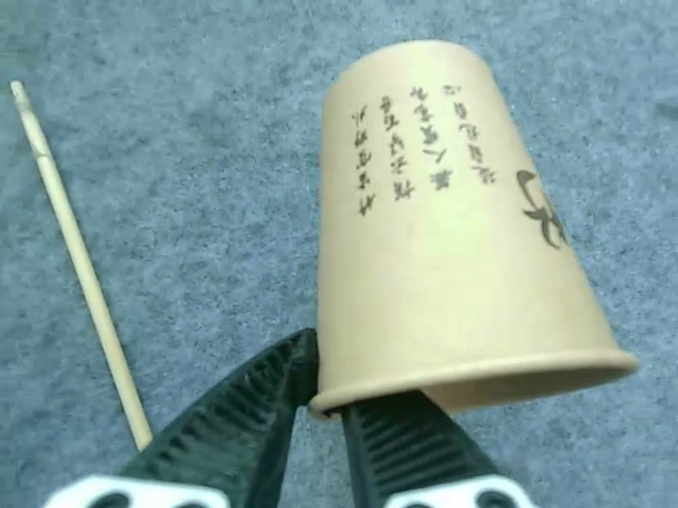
Estimate depth: pixel (595, 97). Around 232 mm.
Tell me the distance from the camera to the loose cup at (456, 234). Around 98 mm.
i need the depth for pixel (75, 395) Around 174 mm.
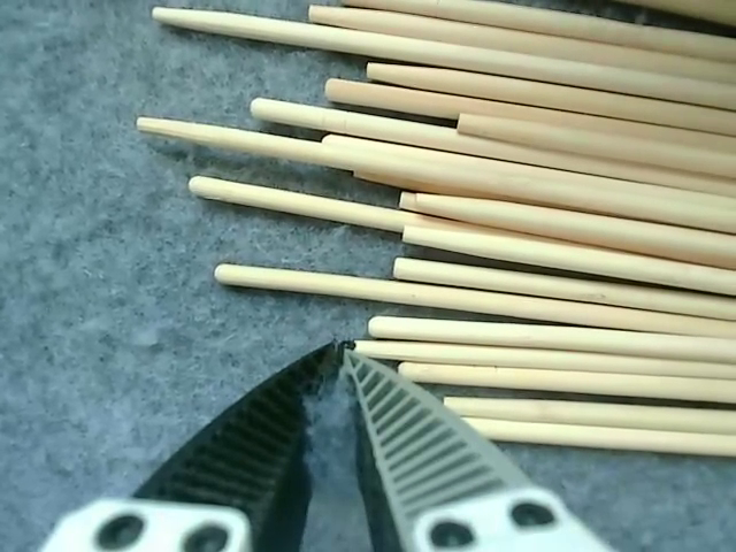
Estimate depth: pixel (441, 466). Around 86 mm.
Tell me the distance from the camera to pixel (480, 461). Around 86 mm.
i need the depth for the chopsticks at (518, 229) Around 132 mm.
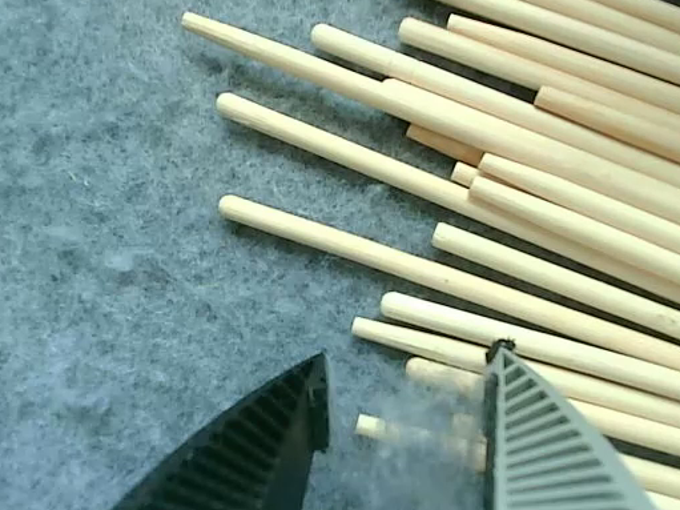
Estimate depth: the chopsticks at (546, 200). Around 131 mm.
Tell me the distance from the camera to pixel (481, 155). Around 137 mm.
i need the depth for pixel (655, 324) Around 129 mm.
